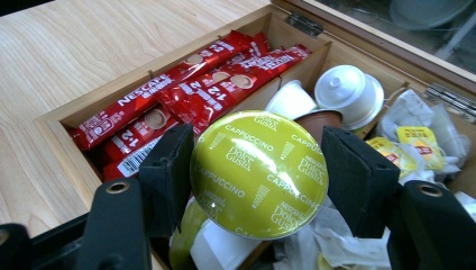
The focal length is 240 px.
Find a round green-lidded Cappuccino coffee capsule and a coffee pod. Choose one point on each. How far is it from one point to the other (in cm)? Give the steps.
Round green-lidded Cappuccino coffee capsule: at (258, 169), depth: about 7.9 cm
Coffee pod: at (347, 89), depth: about 17.7 cm
Offset across the image: about 8.5 cm
Depth offset = 17.7 - 7.9 = 9.8 cm
Total distance = sqrt(offset across the image^2 + depth offset^2) = sqrt(8.5^2 + 9.8^2) = 13.0 cm
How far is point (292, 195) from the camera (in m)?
0.07
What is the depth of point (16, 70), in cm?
28.3
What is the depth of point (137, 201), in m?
0.06
